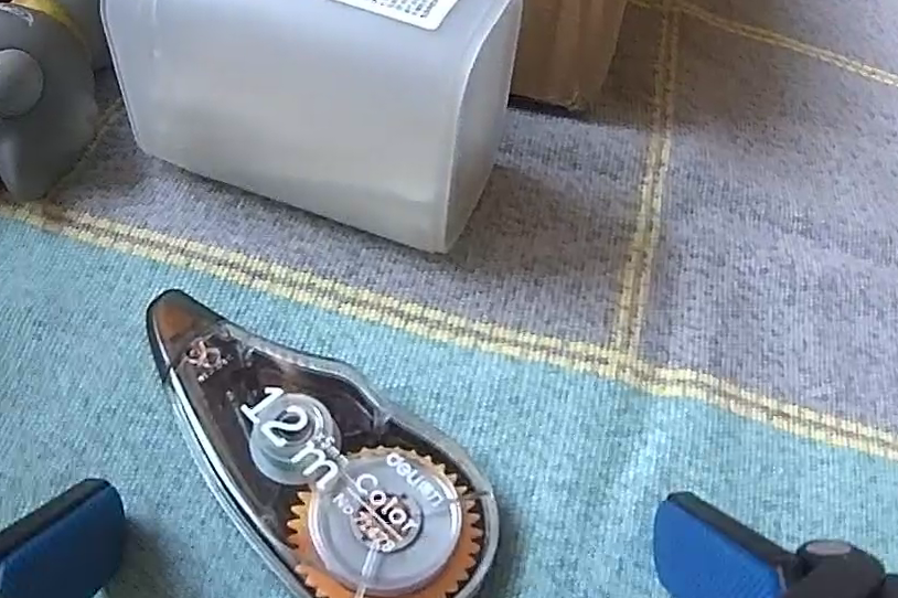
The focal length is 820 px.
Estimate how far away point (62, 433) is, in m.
0.160
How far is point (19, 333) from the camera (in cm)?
17.4
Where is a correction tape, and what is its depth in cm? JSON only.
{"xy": [355, 501], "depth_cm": 14.2}
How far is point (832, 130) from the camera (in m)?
0.226
